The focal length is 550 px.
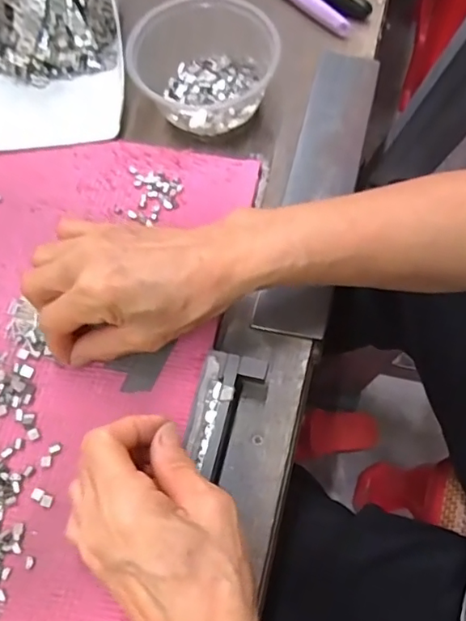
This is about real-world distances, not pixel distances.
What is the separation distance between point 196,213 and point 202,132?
6.9 cm

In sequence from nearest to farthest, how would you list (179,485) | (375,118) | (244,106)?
(179,485)
(244,106)
(375,118)

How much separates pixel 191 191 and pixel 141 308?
0.457ft

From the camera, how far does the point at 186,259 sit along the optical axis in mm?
311

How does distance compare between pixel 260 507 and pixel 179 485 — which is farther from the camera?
pixel 260 507

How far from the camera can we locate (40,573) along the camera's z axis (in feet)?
1.027

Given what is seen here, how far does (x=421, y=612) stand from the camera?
43.6 cm

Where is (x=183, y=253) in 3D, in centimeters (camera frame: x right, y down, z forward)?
(-2.7, -3.0, 31.3)

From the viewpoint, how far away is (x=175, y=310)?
0.311 metres

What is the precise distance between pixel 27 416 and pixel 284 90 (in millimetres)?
316

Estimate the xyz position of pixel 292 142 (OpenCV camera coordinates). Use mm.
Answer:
(47, -128, 437)

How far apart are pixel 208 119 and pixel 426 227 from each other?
0.198 metres

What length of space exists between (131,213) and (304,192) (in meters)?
0.126

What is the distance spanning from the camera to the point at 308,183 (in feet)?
1.367

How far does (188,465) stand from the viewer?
0.913 ft

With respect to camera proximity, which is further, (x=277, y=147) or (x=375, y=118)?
(x=375, y=118)

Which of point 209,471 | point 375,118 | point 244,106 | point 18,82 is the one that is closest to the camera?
point 209,471

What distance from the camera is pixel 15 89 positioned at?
47.3 centimetres

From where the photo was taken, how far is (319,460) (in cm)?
99.6

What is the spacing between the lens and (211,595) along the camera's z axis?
0.227m

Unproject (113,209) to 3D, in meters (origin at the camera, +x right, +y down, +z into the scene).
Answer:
(-0.084, -0.071, 0.414)

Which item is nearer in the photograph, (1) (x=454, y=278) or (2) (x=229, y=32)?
(1) (x=454, y=278)

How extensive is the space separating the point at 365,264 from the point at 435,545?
1.024 ft
